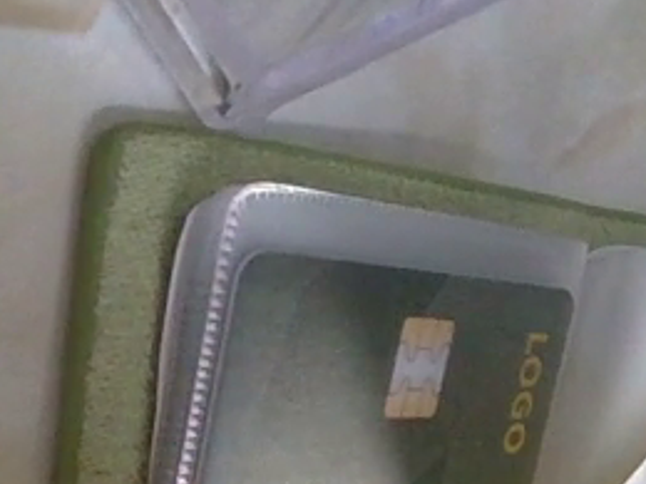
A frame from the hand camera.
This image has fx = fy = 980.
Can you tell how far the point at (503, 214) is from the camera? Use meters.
0.128 meters from the camera.
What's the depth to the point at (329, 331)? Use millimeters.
95 millimeters, roughly.
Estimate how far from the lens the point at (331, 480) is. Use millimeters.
About 98 millimeters from the camera.
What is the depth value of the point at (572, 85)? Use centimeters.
About 14.1 centimeters.
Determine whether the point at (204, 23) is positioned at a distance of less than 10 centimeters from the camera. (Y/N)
Y
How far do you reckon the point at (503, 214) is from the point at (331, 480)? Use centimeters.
That's roughly 4.6 centimeters.
